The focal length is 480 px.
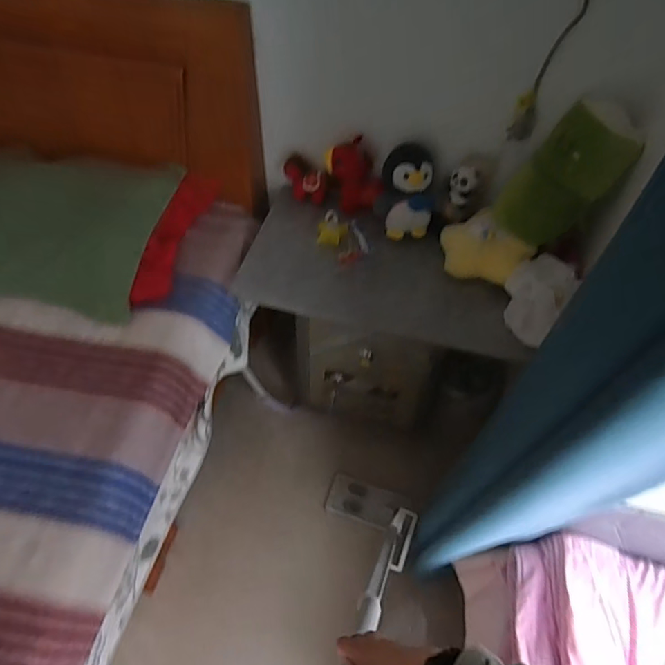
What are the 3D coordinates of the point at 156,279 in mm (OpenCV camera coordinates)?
(-404, -121, 1105)

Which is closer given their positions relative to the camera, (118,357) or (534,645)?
(534,645)

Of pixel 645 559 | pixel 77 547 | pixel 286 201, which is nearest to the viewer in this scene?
pixel 77 547

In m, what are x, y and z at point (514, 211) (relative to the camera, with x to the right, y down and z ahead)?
(0.425, -0.281, 1.122)

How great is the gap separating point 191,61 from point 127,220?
38.1 centimetres

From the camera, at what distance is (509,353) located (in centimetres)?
105.5

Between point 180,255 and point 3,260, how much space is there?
0.392 m

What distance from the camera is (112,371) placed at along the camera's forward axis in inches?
38.87

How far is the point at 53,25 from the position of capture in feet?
3.406

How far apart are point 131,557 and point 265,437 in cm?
53.6

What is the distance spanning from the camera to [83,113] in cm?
118.0

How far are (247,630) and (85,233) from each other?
1.083 meters

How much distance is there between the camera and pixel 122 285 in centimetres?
108.0

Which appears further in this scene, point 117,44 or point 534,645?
point 117,44

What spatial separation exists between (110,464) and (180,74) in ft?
2.807

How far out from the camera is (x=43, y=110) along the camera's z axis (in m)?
1.186

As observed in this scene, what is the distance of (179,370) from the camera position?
1.028m

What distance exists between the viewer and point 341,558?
52.88 inches

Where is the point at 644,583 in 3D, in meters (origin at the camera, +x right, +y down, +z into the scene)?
(0.570, 0.459, 0.878)

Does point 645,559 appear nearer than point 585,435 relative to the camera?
No

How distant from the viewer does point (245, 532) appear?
135.8cm

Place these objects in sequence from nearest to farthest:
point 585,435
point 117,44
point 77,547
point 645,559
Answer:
point 585,435 < point 77,547 < point 645,559 < point 117,44

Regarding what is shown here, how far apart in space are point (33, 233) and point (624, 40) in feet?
4.193
